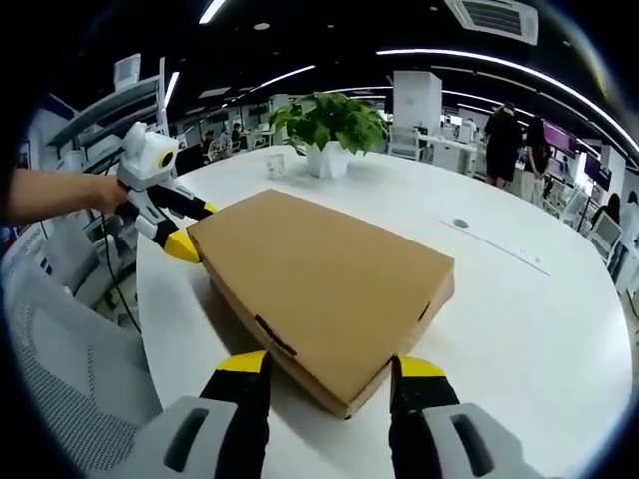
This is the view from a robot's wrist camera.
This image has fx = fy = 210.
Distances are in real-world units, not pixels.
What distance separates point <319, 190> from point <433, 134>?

I'd say 5.29 metres.

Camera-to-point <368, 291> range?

Somewhere near 0.13 metres.

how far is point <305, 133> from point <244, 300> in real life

Estimated: 0.59 metres.

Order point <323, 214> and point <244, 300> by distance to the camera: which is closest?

Point <244, 300> is nearer the lens.

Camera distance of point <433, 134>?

Roughly 4.15 metres.

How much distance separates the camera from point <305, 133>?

Its depth is about 0.56 metres.

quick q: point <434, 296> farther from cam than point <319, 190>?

no

